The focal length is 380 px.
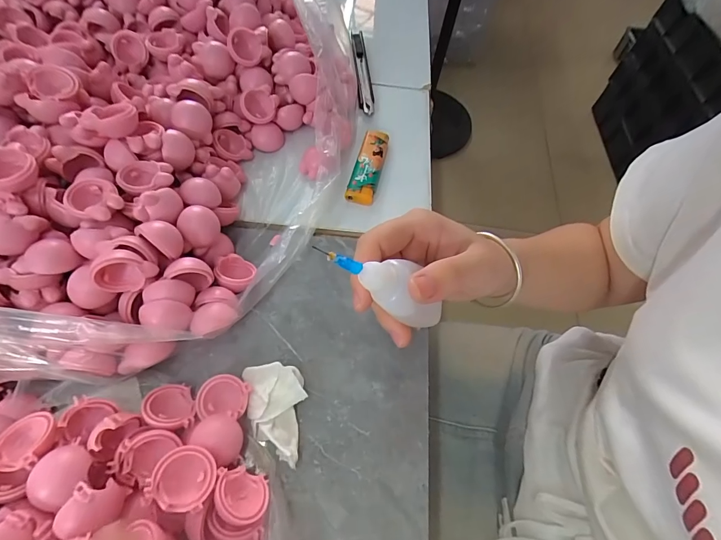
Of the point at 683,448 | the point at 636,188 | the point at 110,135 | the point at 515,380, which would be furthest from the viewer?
the point at 515,380

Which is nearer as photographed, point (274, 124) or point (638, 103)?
point (274, 124)

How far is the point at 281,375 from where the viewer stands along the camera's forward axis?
0.241 meters

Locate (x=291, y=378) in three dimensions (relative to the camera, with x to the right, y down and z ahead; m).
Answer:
(-0.044, 0.069, 0.239)

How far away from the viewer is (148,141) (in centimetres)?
26.1

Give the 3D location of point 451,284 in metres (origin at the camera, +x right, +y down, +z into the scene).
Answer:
(0.048, 0.008, 0.200)

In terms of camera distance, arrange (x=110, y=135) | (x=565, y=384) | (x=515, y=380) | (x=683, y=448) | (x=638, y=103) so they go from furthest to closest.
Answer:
(x=638, y=103)
(x=515, y=380)
(x=565, y=384)
(x=110, y=135)
(x=683, y=448)

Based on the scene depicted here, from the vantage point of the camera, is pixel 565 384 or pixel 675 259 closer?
pixel 675 259

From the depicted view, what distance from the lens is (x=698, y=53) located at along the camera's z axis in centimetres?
111.9

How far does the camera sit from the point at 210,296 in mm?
243

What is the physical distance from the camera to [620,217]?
33.2 centimetres

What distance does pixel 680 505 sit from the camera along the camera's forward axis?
0.703ft

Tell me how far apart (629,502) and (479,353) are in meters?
0.193

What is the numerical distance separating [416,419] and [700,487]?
155 mm

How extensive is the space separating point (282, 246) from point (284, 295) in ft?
0.139

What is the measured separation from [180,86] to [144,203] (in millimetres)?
112

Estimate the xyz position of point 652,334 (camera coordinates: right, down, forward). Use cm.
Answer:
(20.1, 4.4, 25.8)

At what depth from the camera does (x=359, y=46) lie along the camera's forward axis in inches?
16.20

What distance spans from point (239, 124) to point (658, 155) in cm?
36.2

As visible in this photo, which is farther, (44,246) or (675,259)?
(675,259)

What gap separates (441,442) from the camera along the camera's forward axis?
0.403m

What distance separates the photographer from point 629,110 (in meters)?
1.378

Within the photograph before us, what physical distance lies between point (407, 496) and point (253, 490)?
90 mm
